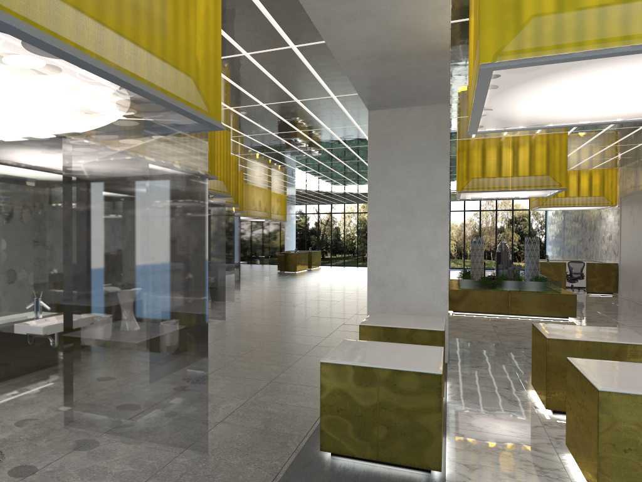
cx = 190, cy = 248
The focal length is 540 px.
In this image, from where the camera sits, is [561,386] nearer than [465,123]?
Yes

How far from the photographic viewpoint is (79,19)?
3923 mm

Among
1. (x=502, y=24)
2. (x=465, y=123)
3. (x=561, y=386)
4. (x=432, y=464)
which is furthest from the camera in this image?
(x=465, y=123)

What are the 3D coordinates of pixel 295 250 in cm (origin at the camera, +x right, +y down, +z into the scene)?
(839, 8, 4291)

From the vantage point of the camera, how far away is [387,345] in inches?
280

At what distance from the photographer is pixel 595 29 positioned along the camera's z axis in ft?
14.9

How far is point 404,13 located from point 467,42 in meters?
3.24

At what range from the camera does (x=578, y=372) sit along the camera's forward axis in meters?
5.84

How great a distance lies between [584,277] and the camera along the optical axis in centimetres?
2675

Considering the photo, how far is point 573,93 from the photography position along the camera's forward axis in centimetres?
582

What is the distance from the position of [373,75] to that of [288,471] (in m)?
6.65

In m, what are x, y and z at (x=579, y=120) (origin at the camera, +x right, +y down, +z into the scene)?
(5.16, -1.71, 7.10)

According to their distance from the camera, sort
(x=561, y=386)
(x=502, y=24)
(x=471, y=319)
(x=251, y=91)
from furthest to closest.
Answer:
(x=471, y=319) → (x=251, y=91) → (x=561, y=386) → (x=502, y=24)

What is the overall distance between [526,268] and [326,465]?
17331mm

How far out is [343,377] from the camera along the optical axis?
6093 mm

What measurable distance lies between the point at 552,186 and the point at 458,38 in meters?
10.7

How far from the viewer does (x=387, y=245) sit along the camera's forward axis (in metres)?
11.6

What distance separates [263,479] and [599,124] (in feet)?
21.4

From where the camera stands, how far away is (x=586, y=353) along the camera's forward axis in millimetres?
7550

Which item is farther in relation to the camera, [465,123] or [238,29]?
[465,123]

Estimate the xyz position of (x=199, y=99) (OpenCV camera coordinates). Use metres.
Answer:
(0.09, -1.62, 5.80)

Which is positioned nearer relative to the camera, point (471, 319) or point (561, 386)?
point (561, 386)

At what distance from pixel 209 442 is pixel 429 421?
260 centimetres
